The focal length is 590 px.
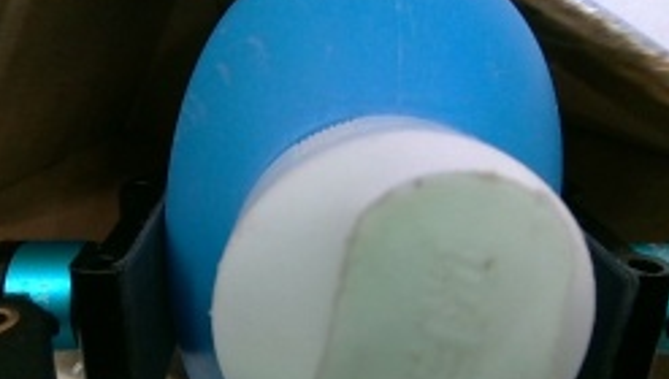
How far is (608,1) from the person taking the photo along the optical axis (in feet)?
0.824

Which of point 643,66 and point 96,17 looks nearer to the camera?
point 643,66

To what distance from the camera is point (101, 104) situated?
20.0 centimetres

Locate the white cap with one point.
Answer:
[404, 307]

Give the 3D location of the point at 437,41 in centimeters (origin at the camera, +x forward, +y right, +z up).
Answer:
(7.5, 1.3, 1.9)

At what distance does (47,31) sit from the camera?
4.87 inches

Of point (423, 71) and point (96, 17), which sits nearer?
point (423, 71)

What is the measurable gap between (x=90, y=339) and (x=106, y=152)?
0.151 metres

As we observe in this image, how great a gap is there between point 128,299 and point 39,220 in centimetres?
8.2

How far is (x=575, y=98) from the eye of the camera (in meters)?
0.143

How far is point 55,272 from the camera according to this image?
0.076m

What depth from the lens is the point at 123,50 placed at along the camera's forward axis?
19.5 centimetres

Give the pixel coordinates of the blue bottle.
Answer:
(356, 77)

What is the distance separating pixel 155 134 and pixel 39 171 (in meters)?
0.095

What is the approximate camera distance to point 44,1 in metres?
0.116

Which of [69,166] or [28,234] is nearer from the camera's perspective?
[28,234]

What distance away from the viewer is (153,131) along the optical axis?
25.5 centimetres

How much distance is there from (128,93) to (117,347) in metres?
0.177

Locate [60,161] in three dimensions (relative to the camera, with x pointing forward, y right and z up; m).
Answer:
(0.180, -0.087, 0.009)
